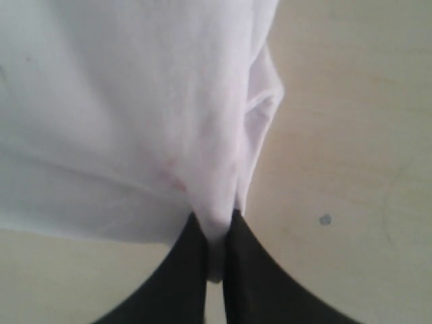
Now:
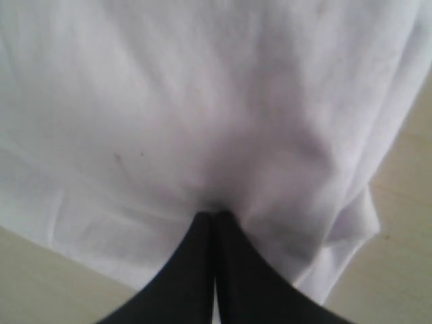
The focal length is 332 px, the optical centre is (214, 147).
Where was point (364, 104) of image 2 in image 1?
out of view
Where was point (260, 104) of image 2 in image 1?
out of view
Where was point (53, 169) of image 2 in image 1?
out of view
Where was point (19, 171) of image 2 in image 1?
out of view
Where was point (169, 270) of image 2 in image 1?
on the gripper
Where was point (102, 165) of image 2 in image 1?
out of view
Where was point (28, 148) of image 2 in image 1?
out of view
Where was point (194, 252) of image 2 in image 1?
on the gripper
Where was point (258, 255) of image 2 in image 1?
on the gripper
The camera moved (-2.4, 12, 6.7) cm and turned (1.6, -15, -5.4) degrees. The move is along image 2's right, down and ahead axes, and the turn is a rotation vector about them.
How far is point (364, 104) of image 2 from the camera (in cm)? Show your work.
Match in image 1: out of view, so can't triangulate
Depth by eye ≈ 9.4 cm
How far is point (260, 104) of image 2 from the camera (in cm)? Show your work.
Match in image 1: out of view, so can't triangulate
Depth by eye ≈ 10.3 cm
